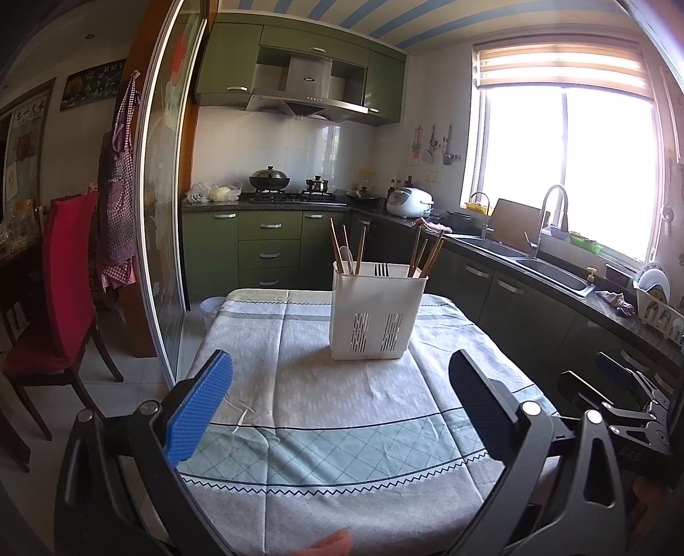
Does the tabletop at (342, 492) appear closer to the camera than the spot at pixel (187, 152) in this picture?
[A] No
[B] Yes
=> B
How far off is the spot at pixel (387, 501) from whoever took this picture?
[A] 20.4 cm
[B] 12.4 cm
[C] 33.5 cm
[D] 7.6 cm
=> A
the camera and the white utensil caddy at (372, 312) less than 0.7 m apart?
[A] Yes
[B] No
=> A
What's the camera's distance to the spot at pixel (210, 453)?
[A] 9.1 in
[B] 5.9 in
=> A
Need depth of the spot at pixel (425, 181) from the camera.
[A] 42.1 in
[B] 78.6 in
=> B
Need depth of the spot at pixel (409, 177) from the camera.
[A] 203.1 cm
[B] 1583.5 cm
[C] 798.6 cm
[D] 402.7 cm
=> A
